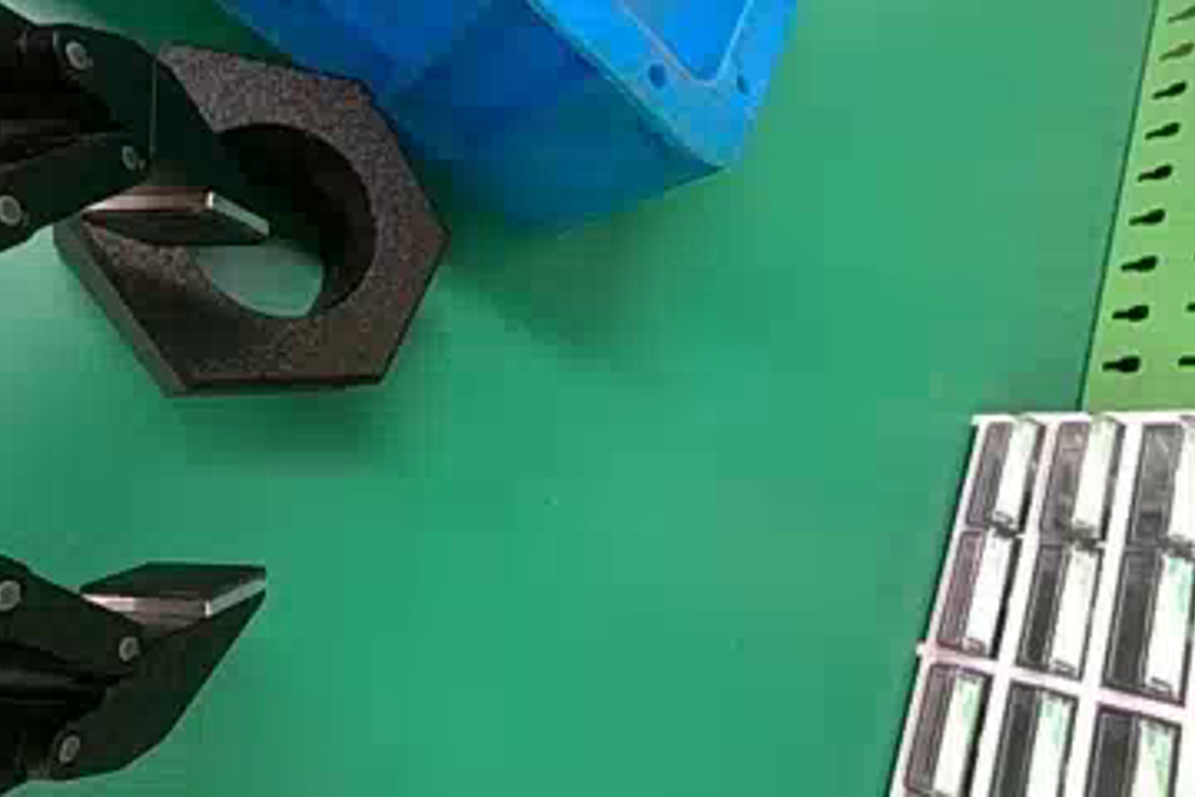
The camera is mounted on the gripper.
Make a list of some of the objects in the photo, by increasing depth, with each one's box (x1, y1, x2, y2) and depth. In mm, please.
1. black hexagonal nut: [56, 46, 448, 395]; 204 mm
2. blue plastic bin: [222, 0, 797, 229]; 204 mm

